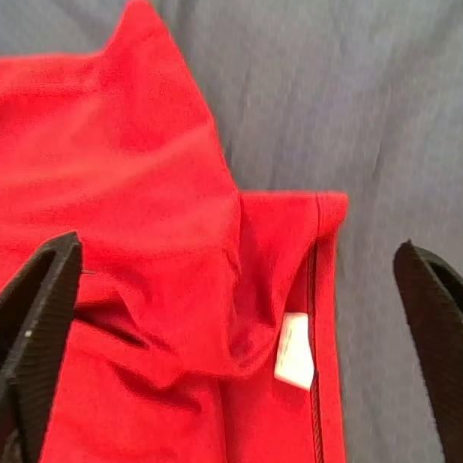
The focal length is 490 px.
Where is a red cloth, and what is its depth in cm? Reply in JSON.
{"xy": [136, 295], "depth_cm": 20.9}
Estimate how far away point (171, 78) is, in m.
0.239
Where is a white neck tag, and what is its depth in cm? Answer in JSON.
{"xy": [295, 361], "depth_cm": 20.0}
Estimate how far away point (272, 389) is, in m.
0.205
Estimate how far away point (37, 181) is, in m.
0.236
